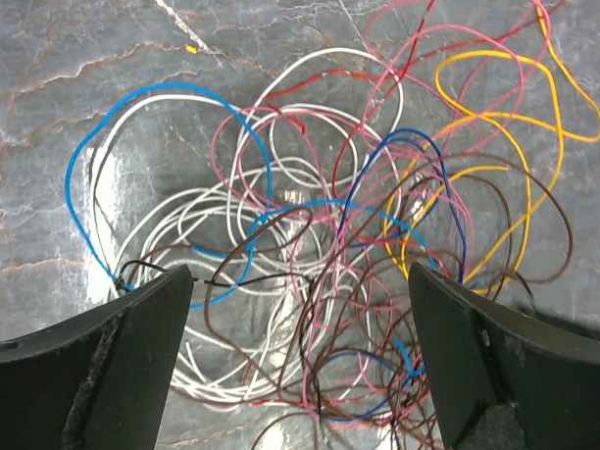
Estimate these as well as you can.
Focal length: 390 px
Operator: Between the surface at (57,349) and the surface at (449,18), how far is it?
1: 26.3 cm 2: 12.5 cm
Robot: 1
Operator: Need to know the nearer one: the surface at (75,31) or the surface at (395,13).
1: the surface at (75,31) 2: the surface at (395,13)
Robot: 1
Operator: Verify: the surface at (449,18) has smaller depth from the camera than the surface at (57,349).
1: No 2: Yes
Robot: 1
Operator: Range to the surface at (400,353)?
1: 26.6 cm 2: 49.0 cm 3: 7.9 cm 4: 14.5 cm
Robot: 1
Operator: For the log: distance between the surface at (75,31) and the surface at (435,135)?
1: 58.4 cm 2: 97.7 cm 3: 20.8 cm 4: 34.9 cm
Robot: 3
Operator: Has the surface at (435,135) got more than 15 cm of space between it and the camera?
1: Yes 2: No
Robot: 1
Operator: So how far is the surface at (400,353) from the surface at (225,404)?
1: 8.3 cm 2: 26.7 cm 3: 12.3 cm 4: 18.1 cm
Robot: 3
